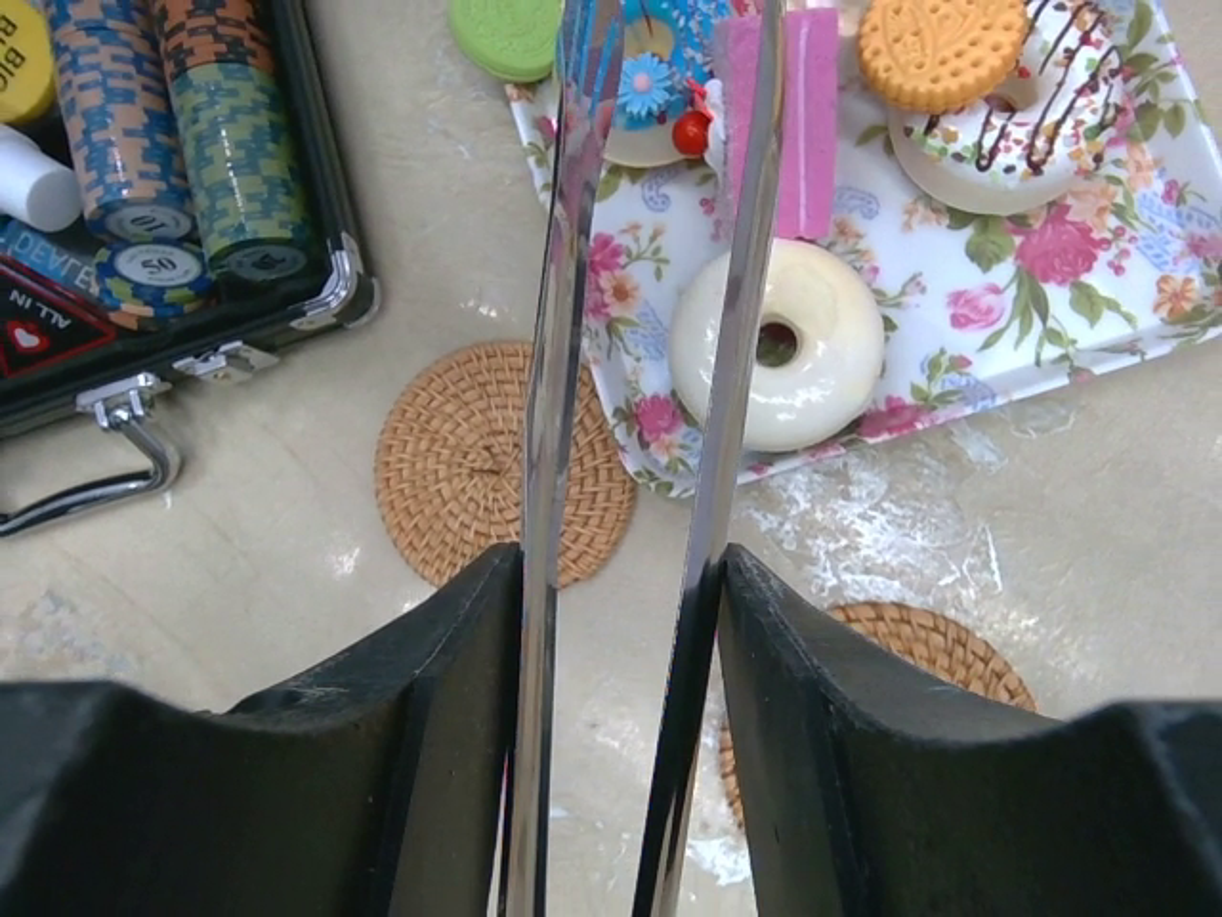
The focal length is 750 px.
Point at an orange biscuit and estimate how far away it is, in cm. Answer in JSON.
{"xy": [936, 56], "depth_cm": 22.2}
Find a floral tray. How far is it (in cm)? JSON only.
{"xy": [1072, 291], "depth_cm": 25.3}
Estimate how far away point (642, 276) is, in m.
0.28
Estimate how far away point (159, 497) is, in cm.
30.5
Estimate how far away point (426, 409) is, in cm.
28.5
